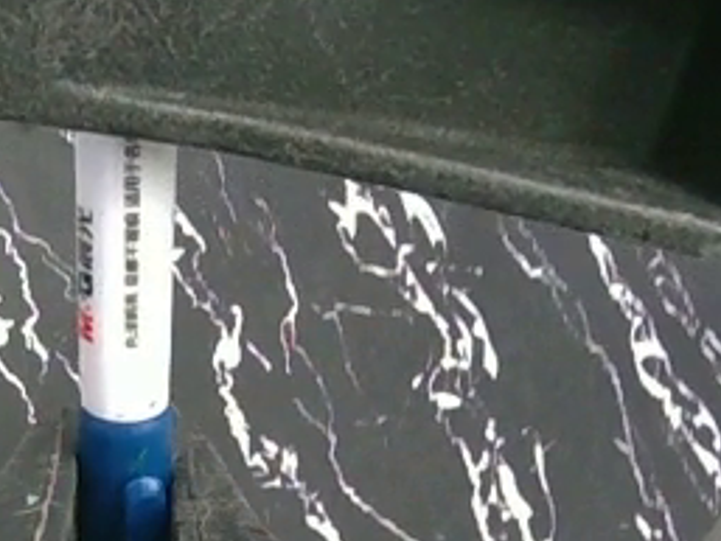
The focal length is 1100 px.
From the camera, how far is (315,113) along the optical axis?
10.4 cm

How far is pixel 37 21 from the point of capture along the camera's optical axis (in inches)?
3.63

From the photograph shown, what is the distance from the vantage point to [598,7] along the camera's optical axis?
4.27 inches

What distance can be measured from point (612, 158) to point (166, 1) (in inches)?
1.86

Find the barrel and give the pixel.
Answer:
(119, 304)

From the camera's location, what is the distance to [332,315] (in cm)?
37.2

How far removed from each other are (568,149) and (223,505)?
50mm

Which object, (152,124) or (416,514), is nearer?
(152,124)

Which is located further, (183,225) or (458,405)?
(458,405)

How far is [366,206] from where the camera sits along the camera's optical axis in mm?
401

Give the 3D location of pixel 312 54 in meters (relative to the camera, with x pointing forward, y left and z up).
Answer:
(0.101, 0.004, 0.019)

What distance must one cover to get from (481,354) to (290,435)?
0.11 meters

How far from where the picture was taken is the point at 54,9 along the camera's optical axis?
0.09m

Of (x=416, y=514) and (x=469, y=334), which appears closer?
(x=416, y=514)

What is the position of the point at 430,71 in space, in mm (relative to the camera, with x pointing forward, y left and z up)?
(106, -6, 18)

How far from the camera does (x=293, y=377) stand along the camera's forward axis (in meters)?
0.35

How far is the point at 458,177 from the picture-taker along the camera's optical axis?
0.10 meters
